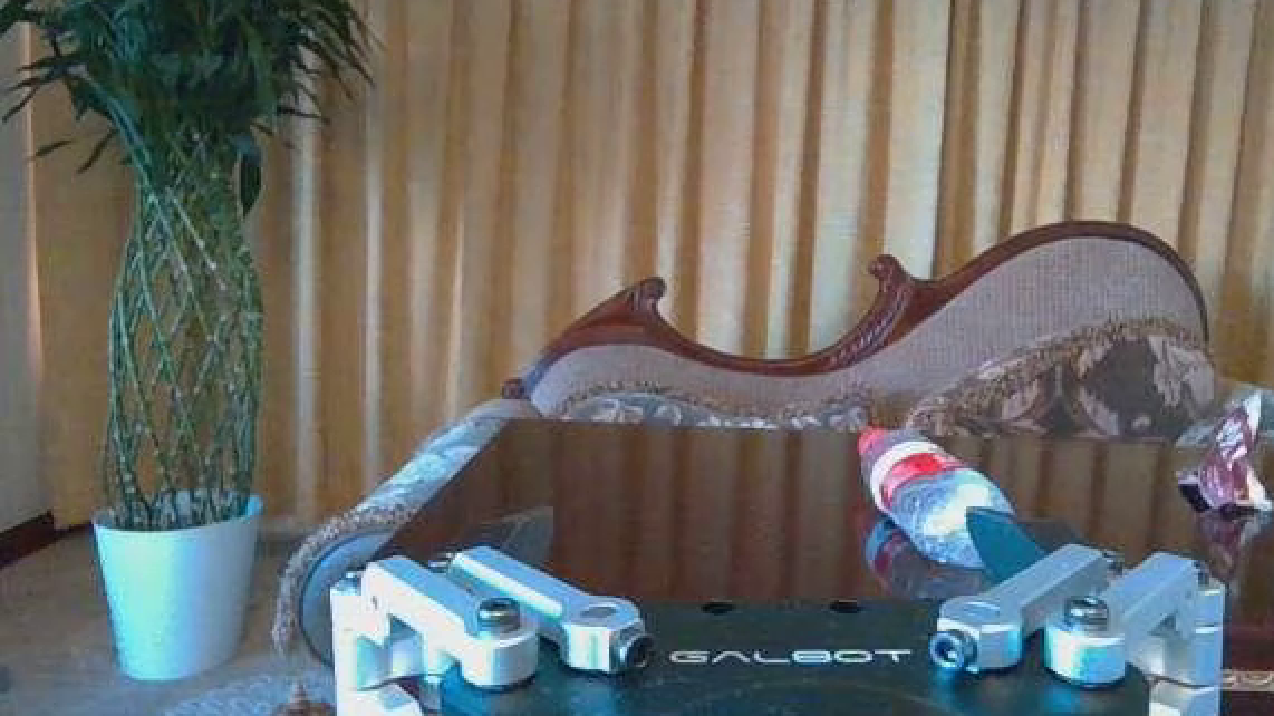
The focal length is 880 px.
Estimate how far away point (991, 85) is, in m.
2.631
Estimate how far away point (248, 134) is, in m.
1.903
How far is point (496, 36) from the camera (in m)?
2.530
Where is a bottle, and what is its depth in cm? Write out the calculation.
Location: (924, 489)
Edges: (901, 529), (948, 456)
Size in the image = √((948 − 901)² + (529 − 456)²) = 87 px
Physical size ≈ 6.4 cm
Distance from the camera = focal length × physical size ÷ size in the image = 880 × 6.4 ÷ 87 = 64.7 cm
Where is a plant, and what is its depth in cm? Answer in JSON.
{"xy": [181, 3], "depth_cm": 177.6}
